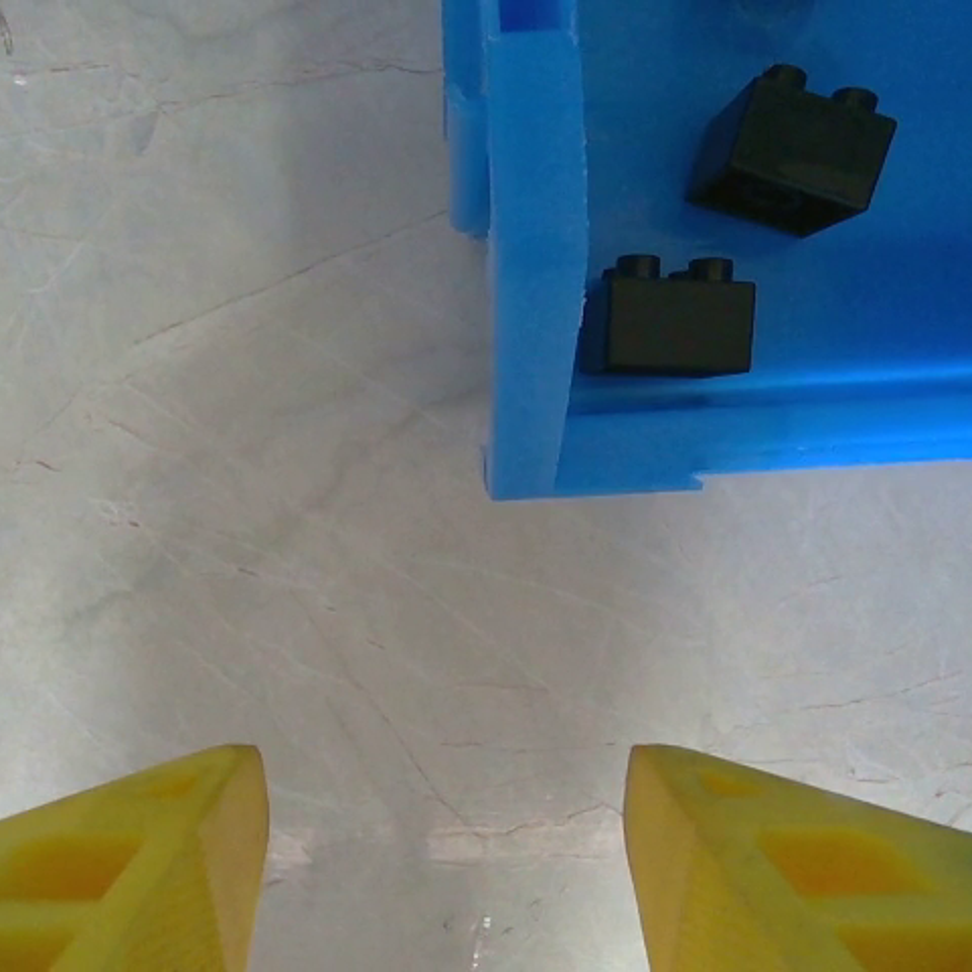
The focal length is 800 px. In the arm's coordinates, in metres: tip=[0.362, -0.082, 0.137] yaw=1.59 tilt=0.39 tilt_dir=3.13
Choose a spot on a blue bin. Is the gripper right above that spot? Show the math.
Blue bin: pixel (928, 329)
Going straight down, the gripper lands at: (435, 595)
Offset right in the picture ≈ 0.124 m
Offset up in the picture ≈ 0.069 m
Picture right, in the arm's axes = (cos(yaw), sin(yaw)) = (cos(1.59), sin(1.59)) = (-0.019, 1.000)
Picture up, in the arm's axes = (-sin(yaw), cos(yaw)) = (-1.000, -0.019)
Move = offset right × picture right + offset up × picture up = 0.124 × (-0.019, 1.000) + 0.069 × (-1.000, -0.019) = (-0.071, 0.123) m
Target = tip + move = (0.362, -0.082) + (-0.071, 0.123) = (0.291, 0.041) m
Length of the move = √((-0.071)² + 0.123²) = 0.142 m
Lined up (within 0.02 m)? 0.142 ≥ 0.02, so no
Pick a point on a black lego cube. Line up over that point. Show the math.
Black lego cube: pixel (788, 160)
Going straight down, the gripper lands at: (435, 595)
Offset right in the picture ≈ 0.074 m
Offset up in the picture ≈ 0.099 m
Picture right, in the arm's axes = (cos(yaw), sin(yaw)) = (cos(1.59), sin(1.59)) = (-0.019, 1.000)
Picture up, in the arm's axes = (-sin(yaw), cos(yaw)) = (-1.000, -0.019)
Move = offset right × picture right + offset up × picture up = 0.074 × (-0.019, 1.000) + 0.099 × (-1.000, -0.019) = (-0.100, 0.072) m
Target = tip + move = (0.362, -0.082) + (-0.100, 0.072) = (0.262, -0.010) m
Length of the move = √((-0.100)² + 0.072²) = 0.123 m
Lined up before the move (within 0.02 m)? 0.123 ≥ 0.02, so no
